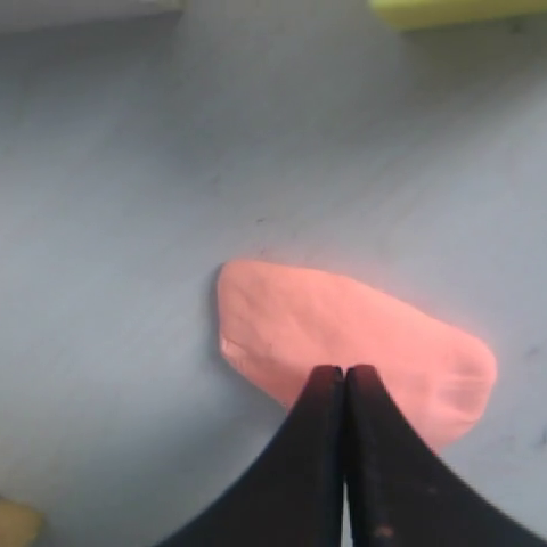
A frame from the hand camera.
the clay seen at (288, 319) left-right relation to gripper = left
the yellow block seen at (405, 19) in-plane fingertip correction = right by 0.5 in, then up by 3.1 in
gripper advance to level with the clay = 0.8 in
